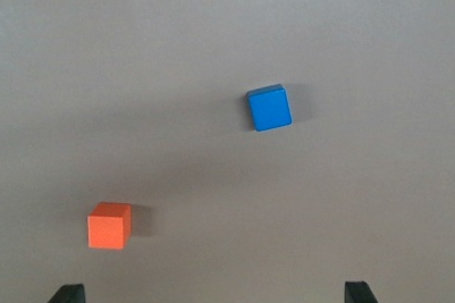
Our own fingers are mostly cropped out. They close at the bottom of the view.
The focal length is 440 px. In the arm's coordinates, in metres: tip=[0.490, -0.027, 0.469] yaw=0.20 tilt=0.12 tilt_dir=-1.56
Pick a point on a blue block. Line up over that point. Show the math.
Blue block: pixel (268, 102)
Where the gripper would land: (241, 95)
Error right in the image ≈ 0.037 m
Error up in the image ≈ -0.002 m
Image right, in the arm's axes = (cos(yaw), sin(yaw)) = (cos(0.20), sin(0.20)) = (0.980, 0.199)
Image up, in the arm's axes = (-sin(yaw), cos(yaw)) = (-0.199, 0.980)
Move = error right · image right + error up · image up = 0.037 · (0.980, 0.199) + (-0.002) · (-0.199, 0.980) = (0.037, 0.005) m
New position = tip + move = (0.490, -0.027) + (0.037, 0.005) = (0.527, -0.022) m
Length of the move = √(0.037² + 0.005²) = 0.037 m
Lined up before the move (within 0.02 m)? 0.037 ≥ 0.02, so no
